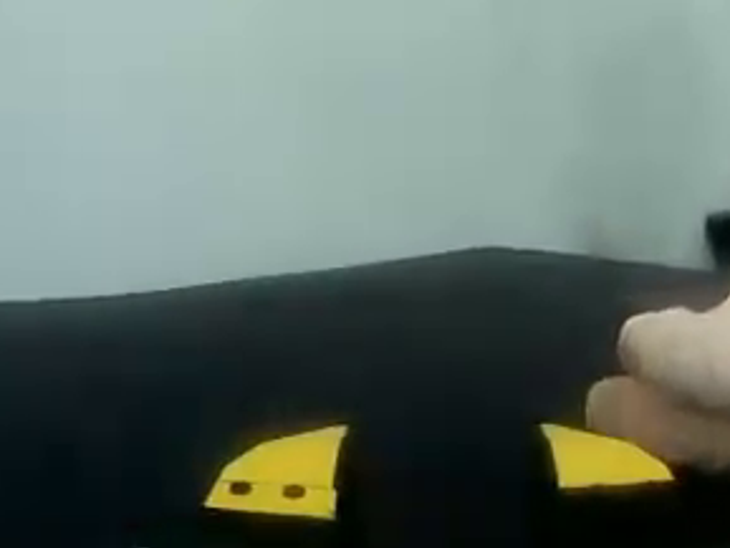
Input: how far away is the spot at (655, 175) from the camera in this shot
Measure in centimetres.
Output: 100.1 cm
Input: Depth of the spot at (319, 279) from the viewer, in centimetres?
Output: 60.6 cm
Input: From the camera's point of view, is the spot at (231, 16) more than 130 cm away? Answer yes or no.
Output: no
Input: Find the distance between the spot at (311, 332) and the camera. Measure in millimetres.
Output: 401 mm
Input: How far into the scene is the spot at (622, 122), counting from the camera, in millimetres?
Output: 929 mm
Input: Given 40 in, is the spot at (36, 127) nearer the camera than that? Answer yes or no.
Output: yes
